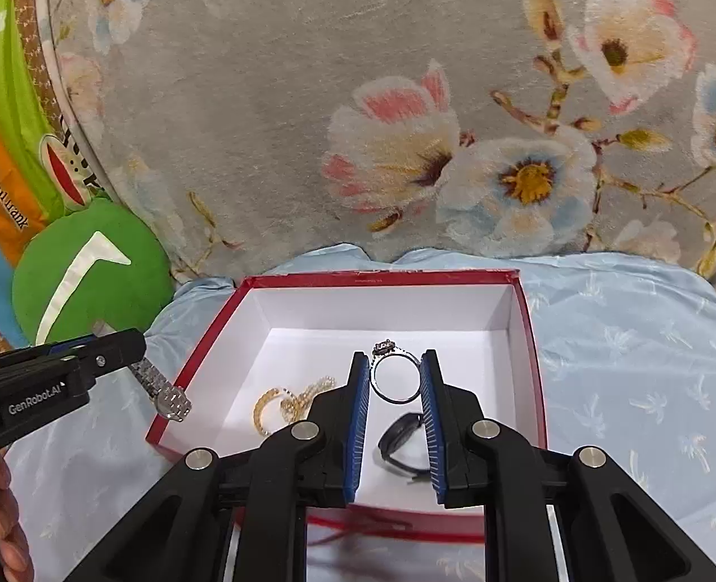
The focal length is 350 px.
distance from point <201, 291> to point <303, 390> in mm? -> Approximately 337 mm
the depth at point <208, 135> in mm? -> Approximately 413 mm
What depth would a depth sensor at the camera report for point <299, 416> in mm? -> Approximately 356 mm
